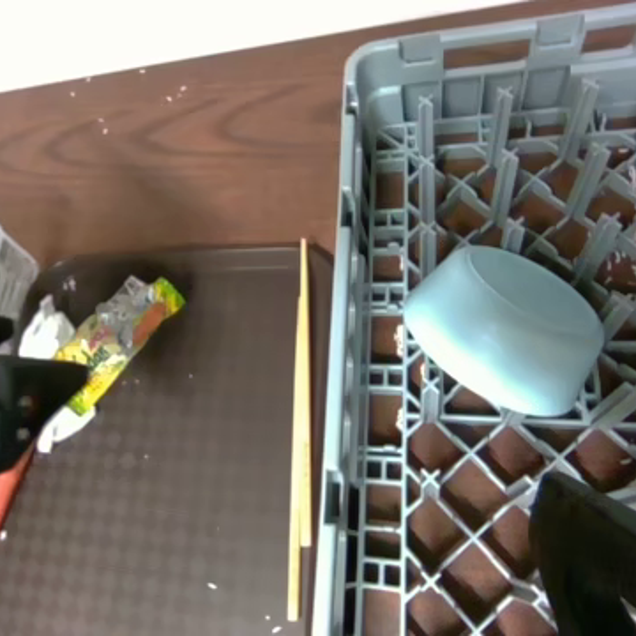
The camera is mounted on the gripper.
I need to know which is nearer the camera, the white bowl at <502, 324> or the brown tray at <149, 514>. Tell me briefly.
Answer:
The white bowl.
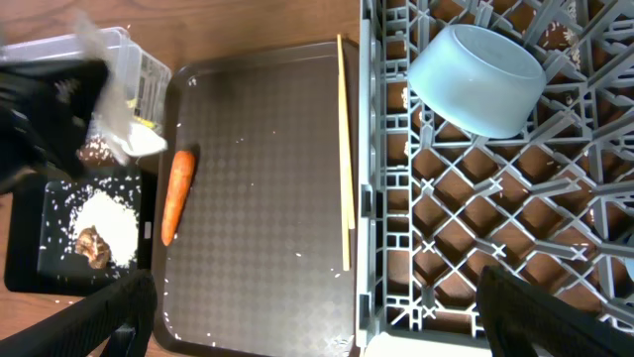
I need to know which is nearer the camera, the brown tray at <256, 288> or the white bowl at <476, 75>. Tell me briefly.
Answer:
The white bowl.
